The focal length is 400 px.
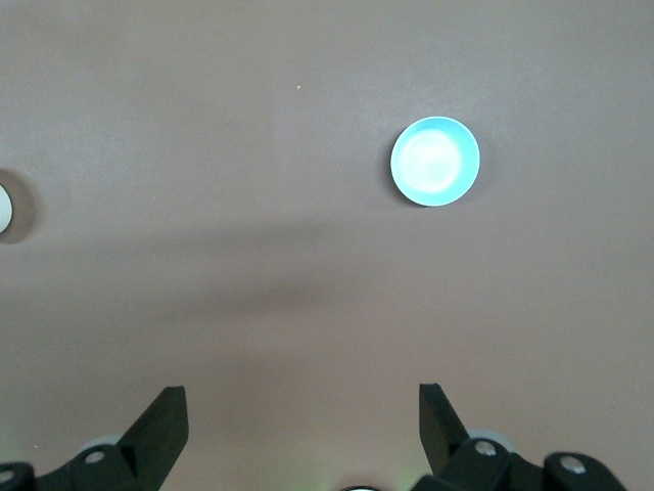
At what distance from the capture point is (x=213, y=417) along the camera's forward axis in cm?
68.1

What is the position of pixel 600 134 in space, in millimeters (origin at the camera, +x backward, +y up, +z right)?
(-553, 159, 383)

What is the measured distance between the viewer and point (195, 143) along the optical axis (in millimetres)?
589

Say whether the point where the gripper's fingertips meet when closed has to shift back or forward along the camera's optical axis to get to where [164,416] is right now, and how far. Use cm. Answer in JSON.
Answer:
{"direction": "back", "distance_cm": 3.5}

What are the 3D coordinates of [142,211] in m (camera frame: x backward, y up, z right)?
(-0.616, 0.056, -0.293)

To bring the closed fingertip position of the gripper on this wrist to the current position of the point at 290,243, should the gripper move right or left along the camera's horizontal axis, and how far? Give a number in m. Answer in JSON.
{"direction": "left", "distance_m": 0.049}

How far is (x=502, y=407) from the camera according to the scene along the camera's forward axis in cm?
64.9

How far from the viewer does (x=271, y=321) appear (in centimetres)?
64.0

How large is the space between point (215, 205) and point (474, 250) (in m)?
0.402

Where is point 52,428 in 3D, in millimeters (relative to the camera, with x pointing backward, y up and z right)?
(-704, -325, -498)

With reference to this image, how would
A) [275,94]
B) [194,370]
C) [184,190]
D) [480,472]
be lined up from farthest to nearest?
[194,370] > [184,190] > [275,94] > [480,472]

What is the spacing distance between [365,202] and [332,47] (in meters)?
0.222

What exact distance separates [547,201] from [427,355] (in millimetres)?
298

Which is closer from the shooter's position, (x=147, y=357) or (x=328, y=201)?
(x=328, y=201)

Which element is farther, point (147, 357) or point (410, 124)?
point (147, 357)

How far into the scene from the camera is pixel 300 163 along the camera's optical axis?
0.587 metres

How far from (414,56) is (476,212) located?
0.786 ft

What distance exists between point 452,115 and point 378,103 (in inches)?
4.18

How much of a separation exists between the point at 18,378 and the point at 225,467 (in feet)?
1.297

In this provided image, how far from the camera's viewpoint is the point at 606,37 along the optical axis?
529 millimetres

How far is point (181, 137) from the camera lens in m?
0.589

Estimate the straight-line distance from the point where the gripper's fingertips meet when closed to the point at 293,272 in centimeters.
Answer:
46.1

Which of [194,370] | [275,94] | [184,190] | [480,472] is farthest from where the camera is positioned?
[194,370]

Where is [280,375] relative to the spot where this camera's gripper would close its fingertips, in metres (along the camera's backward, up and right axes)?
(-0.494, -0.155, -0.071)

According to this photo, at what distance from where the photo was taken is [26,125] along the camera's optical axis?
59.7 cm

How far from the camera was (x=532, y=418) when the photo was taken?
65.0 centimetres
